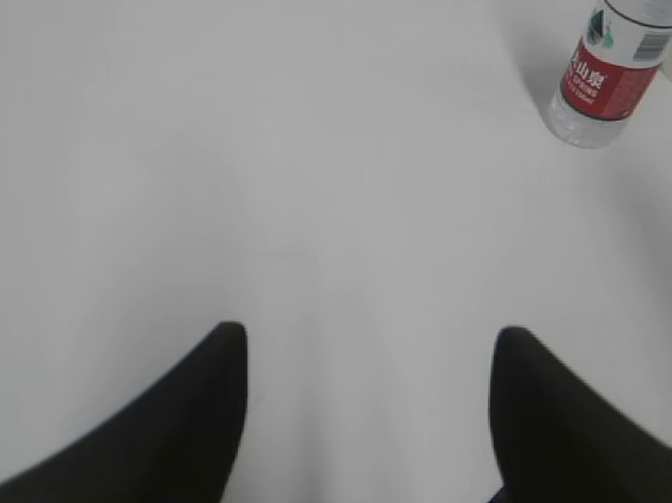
Operator: Along the line the hand is pointing, how far ahead of the fingertips does the bottle at pixel (618, 55) lie?
(a) 0.209 m
(b) 0.320 m
Robot: (b)
Operator: Need to align with the bottle at pixel (618, 55): what's my horizontal and vertical correction?
(a) 0.172 m to the right, 0.017 m up
(b) 0.172 m to the left, 0.017 m up
Robot: (a)
